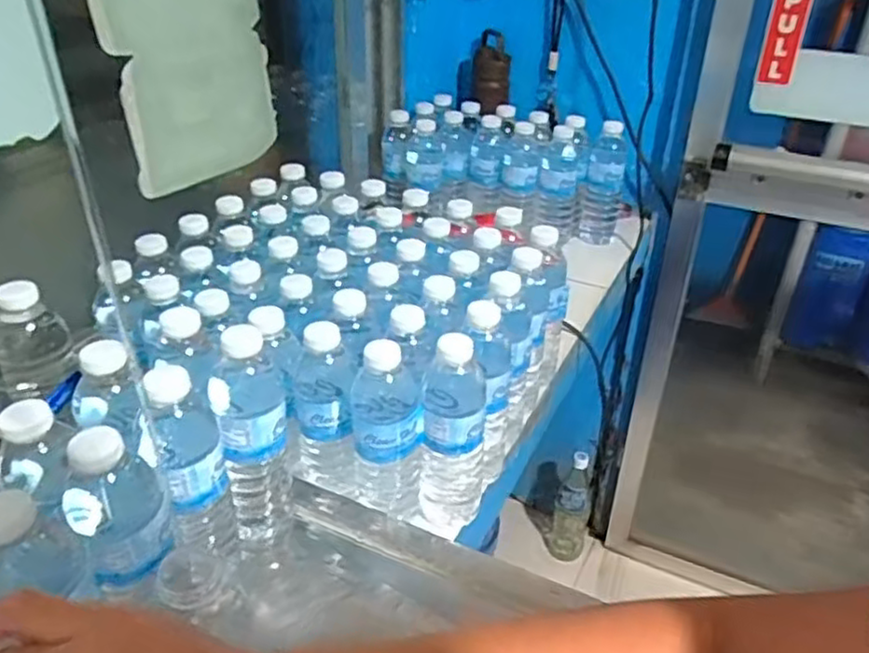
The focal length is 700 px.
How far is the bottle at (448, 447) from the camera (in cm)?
66.4
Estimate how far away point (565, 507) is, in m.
1.59
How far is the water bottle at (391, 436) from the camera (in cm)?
64.4
